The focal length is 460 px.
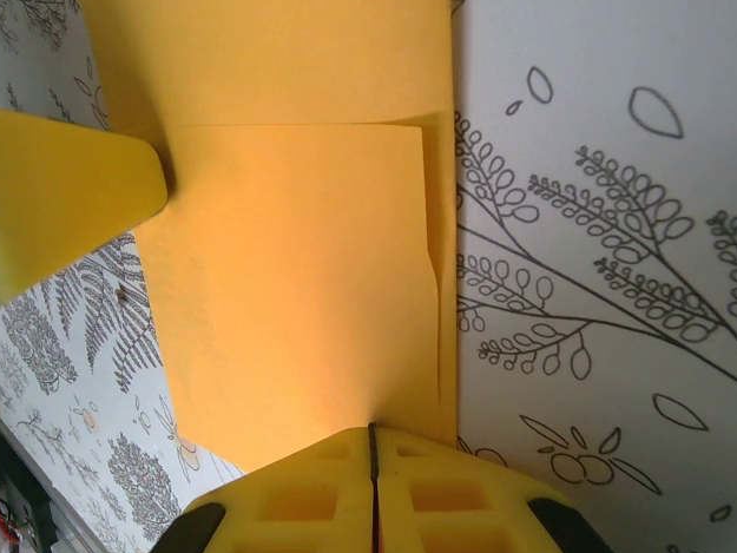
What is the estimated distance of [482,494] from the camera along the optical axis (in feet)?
0.221

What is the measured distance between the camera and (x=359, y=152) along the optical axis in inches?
2.85

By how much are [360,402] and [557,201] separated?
53mm

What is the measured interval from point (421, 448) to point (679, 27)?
0.224 feet

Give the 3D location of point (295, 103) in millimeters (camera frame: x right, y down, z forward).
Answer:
(-12, -29, 77)

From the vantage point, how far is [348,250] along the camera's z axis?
80mm

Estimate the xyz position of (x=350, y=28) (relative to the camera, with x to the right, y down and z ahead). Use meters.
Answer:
(-0.003, -0.037, 0.067)

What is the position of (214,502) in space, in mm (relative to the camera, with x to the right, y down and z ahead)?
(-21, 31, 63)

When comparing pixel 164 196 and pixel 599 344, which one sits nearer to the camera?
pixel 599 344

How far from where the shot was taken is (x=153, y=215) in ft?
0.335

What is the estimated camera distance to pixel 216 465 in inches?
5.45

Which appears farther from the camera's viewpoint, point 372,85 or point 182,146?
point 182,146

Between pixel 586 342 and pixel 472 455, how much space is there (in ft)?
0.092

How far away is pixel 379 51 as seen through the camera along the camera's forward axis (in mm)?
66

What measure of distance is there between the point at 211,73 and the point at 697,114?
0.258 feet

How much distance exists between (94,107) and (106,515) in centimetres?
20.4

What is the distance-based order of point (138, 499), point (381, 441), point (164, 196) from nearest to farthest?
point (381, 441) → point (164, 196) → point (138, 499)

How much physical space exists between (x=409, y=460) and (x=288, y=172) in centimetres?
5.3

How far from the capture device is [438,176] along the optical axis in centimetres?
6.6

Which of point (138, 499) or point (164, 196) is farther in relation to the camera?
point (138, 499)

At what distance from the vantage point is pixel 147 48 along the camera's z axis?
0.096 metres

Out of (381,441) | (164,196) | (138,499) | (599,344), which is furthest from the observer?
(138,499)

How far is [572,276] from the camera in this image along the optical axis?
0.061m
